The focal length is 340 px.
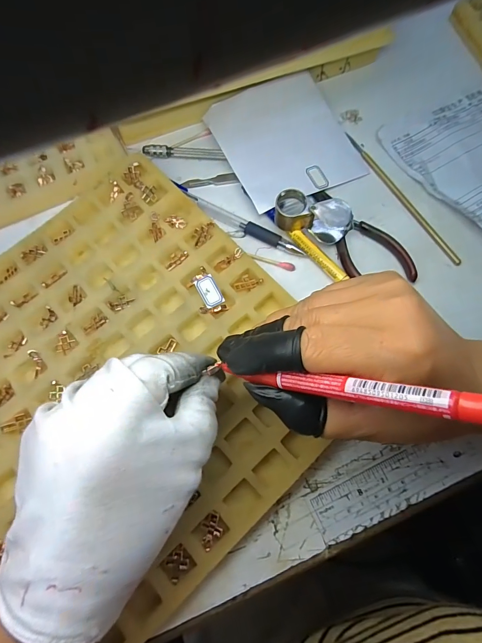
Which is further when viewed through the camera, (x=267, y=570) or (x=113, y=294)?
(x=113, y=294)

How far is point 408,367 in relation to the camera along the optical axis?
12.6cm

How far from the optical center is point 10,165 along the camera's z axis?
289 mm

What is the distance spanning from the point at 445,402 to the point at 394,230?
21.0 centimetres

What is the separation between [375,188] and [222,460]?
0.25 m

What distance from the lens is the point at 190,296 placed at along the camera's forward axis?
0.25m

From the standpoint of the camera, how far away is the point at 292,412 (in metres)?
0.15

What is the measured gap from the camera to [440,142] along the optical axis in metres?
0.31

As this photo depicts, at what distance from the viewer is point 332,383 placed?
0.13 meters

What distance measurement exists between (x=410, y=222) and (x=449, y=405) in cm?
22.0

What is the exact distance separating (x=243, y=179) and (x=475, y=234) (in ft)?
0.62

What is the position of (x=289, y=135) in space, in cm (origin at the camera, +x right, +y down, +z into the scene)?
(4.3, -16.3, 30.1)

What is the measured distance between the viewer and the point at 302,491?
221 mm

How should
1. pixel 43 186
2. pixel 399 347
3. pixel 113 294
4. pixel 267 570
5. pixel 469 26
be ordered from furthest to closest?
pixel 469 26, pixel 43 186, pixel 113 294, pixel 267 570, pixel 399 347

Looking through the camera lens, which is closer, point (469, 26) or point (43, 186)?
point (43, 186)

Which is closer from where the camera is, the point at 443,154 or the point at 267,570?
the point at 267,570

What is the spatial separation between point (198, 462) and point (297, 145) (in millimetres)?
269

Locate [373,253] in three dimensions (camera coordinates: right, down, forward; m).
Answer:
(0.108, -0.056, 0.280)

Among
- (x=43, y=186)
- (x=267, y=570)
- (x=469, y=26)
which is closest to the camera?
(x=267, y=570)

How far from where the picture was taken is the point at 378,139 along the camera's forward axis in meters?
0.31

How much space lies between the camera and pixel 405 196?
0.29m

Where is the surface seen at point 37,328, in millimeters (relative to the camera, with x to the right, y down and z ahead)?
(-148, 5, 250)

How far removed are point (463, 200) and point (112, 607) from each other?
1.167 feet
